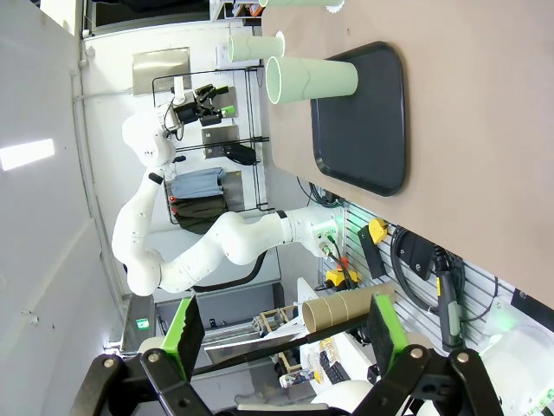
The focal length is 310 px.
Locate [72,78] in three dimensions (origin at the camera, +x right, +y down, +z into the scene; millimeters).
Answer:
(-2753, -1857, 3255)

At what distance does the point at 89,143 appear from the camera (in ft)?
12.421

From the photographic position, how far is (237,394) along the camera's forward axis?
3.579 meters

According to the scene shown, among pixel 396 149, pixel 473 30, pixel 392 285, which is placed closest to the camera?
pixel 473 30

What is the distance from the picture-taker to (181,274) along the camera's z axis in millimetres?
935

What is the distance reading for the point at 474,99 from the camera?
311mm

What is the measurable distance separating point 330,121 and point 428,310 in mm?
492

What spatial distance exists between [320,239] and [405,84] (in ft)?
2.193

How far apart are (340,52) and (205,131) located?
3859 millimetres

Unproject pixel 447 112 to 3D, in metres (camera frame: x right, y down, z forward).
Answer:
(0.225, -0.141, 0.362)

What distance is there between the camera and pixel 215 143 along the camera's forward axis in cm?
419.6

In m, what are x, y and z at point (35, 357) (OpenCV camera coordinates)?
(-1.875, 1.074, 1.714)

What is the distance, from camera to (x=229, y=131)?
4.256 m

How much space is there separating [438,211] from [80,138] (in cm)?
438.1

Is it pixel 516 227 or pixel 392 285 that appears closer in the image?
pixel 516 227

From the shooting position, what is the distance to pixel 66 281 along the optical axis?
2674 millimetres

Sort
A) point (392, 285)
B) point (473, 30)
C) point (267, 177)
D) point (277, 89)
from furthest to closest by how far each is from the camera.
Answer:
point (267, 177)
point (392, 285)
point (277, 89)
point (473, 30)

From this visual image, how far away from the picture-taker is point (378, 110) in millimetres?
504

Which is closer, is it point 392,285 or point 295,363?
point 392,285

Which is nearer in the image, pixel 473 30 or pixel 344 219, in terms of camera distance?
pixel 473 30

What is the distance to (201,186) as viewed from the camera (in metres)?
4.131

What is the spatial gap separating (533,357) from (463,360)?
44.5 cm

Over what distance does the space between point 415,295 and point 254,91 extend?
4042mm
